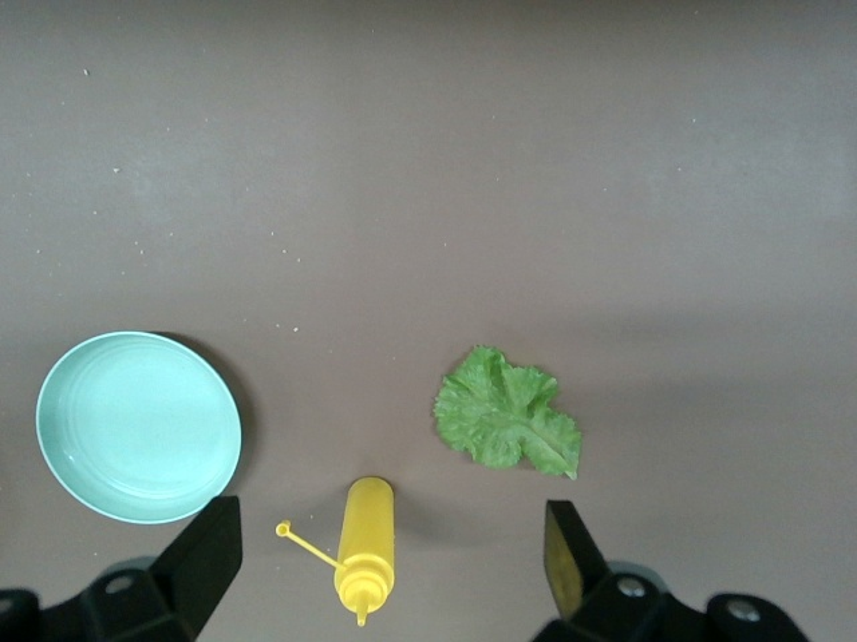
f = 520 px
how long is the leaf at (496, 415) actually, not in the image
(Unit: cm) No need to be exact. about 16 cm
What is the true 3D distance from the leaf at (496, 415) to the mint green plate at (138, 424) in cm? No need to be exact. about 36 cm
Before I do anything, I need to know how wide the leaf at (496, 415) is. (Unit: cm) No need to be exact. about 11 cm
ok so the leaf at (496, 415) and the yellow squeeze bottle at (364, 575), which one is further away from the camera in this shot the leaf
